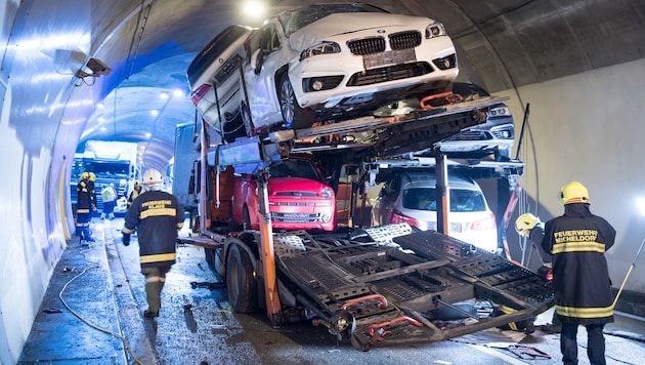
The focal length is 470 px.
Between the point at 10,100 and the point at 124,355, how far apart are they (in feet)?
8.91

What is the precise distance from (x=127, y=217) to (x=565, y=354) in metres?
5.35

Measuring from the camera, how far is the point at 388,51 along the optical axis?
16.9ft

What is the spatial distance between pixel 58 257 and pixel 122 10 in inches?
225

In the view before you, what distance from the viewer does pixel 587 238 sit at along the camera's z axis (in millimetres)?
4379

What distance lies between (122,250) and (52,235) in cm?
305

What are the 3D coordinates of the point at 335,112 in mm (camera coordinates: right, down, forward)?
(156, -855, 5781)

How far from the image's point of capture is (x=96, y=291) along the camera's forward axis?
759 cm

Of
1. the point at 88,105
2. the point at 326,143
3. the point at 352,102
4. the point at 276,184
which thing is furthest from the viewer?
the point at 88,105

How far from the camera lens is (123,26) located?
311 inches

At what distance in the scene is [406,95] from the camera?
5531 millimetres

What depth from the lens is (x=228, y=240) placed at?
7.23 metres

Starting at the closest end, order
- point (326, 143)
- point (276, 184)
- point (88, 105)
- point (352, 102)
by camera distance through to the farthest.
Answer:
1. point (352, 102)
2. point (326, 143)
3. point (276, 184)
4. point (88, 105)

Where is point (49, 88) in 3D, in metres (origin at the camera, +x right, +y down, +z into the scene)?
(-3.42, -1.18, 5.95)

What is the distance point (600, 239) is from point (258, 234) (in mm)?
3938

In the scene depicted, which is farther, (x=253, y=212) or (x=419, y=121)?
(x=253, y=212)

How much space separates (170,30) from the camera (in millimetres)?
10344

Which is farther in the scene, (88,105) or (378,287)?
(88,105)

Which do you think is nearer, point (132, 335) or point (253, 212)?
point (132, 335)

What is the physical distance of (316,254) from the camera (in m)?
6.00

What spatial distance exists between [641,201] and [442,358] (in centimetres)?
364

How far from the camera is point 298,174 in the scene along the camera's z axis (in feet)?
27.1

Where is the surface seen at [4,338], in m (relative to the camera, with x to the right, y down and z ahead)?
(-2.70, 1.33, 4.04)
